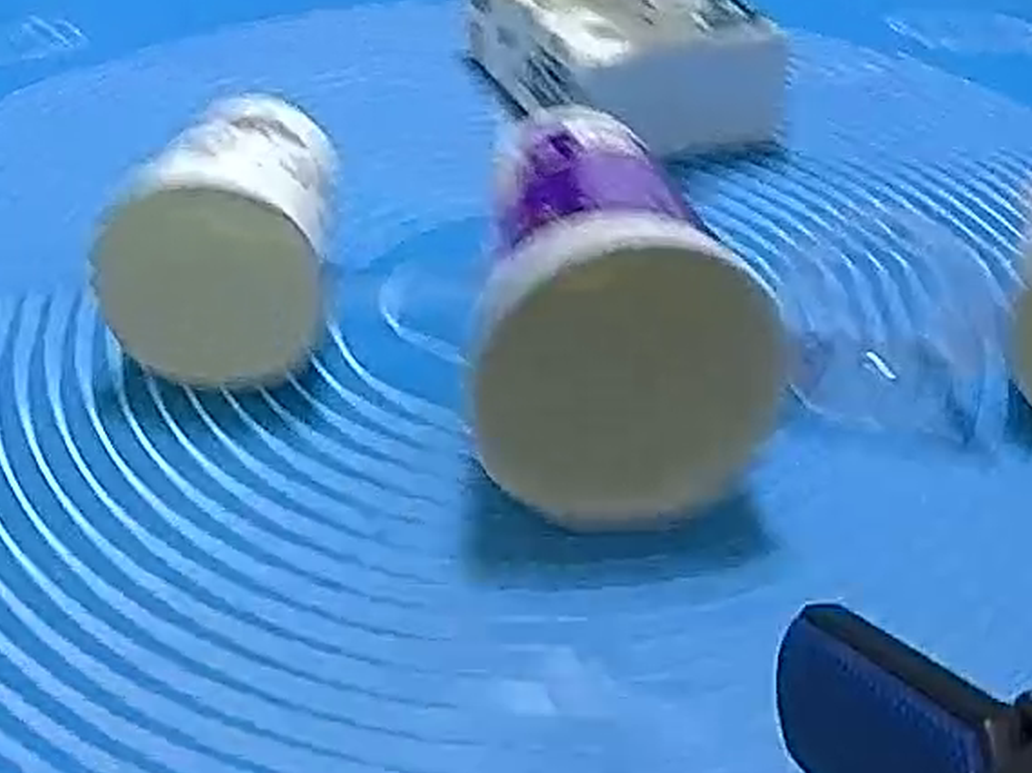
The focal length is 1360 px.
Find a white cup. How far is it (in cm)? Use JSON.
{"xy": [213, 264], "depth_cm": 37.2}
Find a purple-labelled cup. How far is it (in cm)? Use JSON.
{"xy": [615, 352], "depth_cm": 31.3}
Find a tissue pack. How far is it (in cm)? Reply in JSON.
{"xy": [615, 37], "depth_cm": 47.8}
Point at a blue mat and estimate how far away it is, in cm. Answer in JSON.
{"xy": [267, 701], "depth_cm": 29.1}
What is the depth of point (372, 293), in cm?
43.5
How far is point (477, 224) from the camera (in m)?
0.469
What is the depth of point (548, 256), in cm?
30.6
